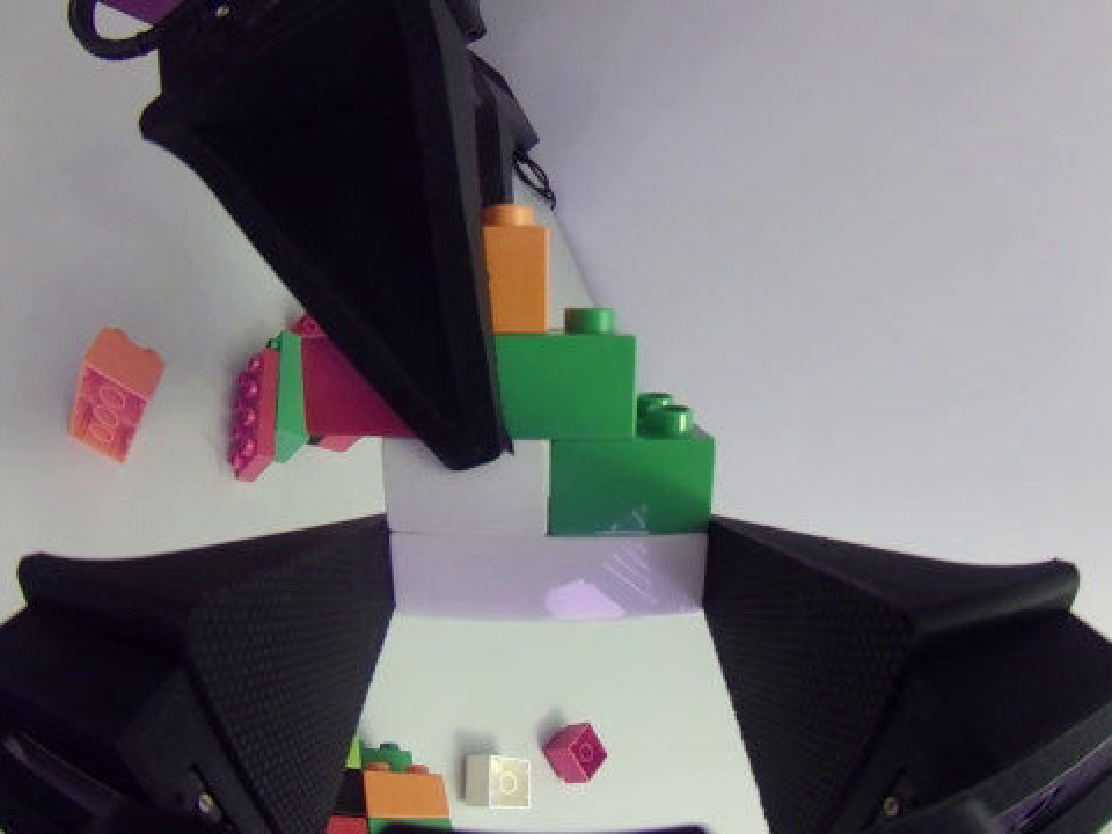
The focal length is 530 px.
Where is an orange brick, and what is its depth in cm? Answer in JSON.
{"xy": [404, 795], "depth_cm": 14.0}
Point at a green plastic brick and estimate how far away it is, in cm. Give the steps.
Position in the image: (564, 369)
Opposite edges: (565, 334), (565, 439)
Span in pixels = 439 - 334 = 105 px
Real span: about 2.1 cm
Distance = focal length * real span / span in pixels = 530 * 2.1 / 105 = 10.6 cm
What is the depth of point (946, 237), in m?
0.501
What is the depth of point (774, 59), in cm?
67.0
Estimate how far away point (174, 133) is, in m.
0.063
